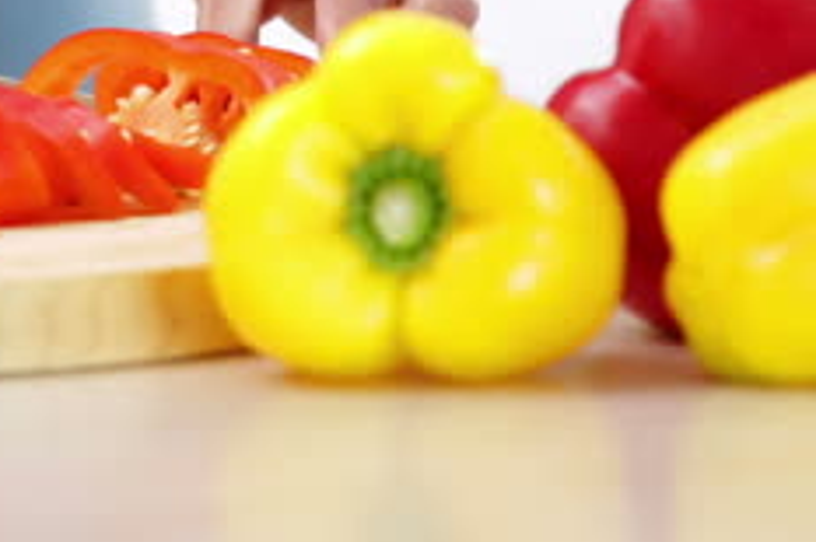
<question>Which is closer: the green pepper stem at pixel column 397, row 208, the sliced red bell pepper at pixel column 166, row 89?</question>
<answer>The green pepper stem</answer>
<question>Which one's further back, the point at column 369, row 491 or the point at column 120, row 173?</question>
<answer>The point at column 120, row 173</answer>
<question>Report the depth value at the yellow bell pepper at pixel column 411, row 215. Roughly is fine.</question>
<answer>About 0.88 meters</answer>
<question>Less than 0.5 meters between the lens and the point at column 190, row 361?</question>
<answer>No</answer>
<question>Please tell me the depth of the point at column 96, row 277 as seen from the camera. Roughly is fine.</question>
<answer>About 0.90 meters</answer>
